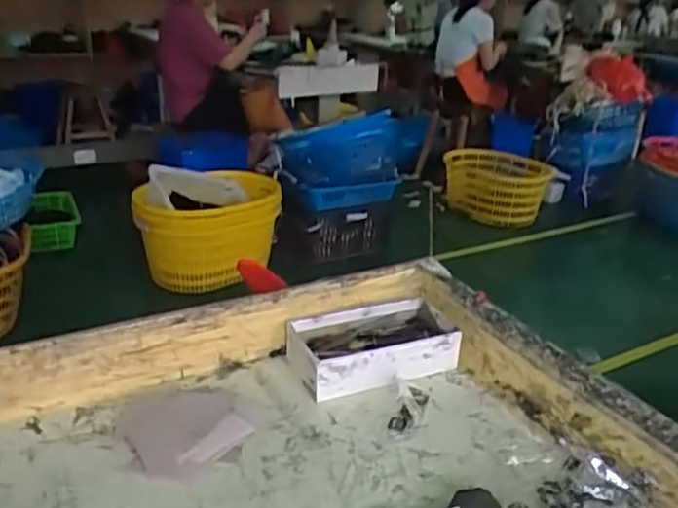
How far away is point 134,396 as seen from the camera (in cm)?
69.7

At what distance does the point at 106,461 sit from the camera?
2.027 ft

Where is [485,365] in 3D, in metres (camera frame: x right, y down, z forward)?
(0.172, 0.131, 0.761)

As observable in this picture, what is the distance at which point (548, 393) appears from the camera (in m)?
0.69

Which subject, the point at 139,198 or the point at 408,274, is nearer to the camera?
the point at 408,274

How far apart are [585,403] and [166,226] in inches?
80.44

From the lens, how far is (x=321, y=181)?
2.76 m

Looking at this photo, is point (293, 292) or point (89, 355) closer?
point (89, 355)

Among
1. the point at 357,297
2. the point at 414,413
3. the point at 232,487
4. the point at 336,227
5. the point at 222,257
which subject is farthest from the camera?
the point at 336,227

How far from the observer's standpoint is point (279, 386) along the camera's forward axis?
2.379 ft

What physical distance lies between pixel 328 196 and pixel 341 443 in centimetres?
226.7

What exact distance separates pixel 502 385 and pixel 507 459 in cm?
12.1

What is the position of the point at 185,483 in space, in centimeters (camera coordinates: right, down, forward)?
(-13.9, 20.8, 58.9)

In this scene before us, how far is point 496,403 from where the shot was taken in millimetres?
725

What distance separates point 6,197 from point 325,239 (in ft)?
4.13

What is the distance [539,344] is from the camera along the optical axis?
0.69m

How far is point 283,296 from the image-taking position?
768 millimetres

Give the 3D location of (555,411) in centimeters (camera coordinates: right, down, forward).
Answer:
(22.8, 16.5, 68.1)

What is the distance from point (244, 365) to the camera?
765 mm

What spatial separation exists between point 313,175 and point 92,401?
83.91 inches

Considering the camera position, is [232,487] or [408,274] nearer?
[232,487]

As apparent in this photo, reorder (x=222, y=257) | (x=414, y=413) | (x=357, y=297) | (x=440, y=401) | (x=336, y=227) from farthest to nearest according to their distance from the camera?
(x=336, y=227), (x=222, y=257), (x=357, y=297), (x=440, y=401), (x=414, y=413)

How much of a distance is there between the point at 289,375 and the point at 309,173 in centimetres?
215.3
